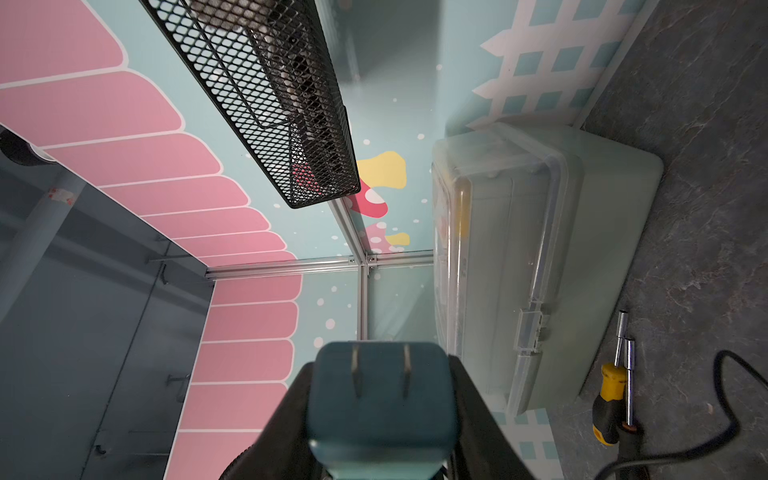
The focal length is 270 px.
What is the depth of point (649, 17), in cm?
28.3
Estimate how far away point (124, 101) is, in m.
0.42
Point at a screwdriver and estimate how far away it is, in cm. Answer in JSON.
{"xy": [609, 402], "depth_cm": 35.3}
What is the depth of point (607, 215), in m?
0.29
